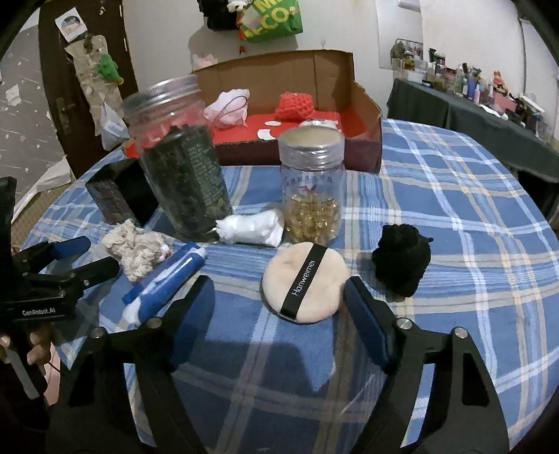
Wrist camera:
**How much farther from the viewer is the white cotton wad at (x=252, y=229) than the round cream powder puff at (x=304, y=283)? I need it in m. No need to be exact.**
0.03 metres

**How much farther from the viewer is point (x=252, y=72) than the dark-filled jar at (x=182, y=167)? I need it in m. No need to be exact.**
0.25 metres

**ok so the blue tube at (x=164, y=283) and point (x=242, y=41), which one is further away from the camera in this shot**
point (x=242, y=41)

